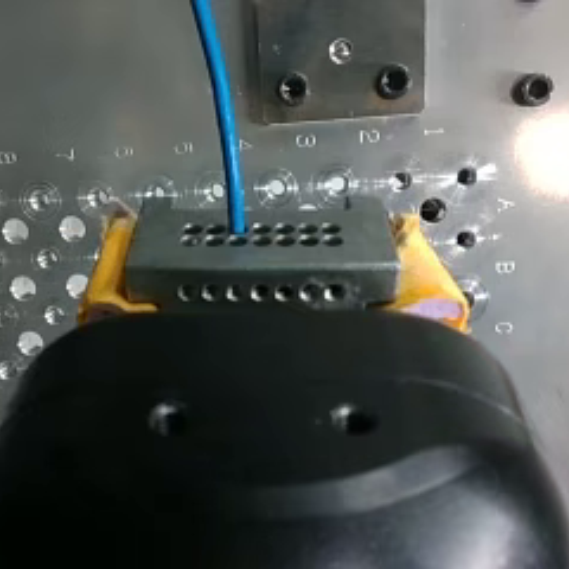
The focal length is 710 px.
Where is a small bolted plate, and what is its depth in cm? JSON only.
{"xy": [328, 41], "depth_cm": 21.7}
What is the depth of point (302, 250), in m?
0.115
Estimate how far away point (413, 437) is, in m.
0.069
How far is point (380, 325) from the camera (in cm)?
8.5
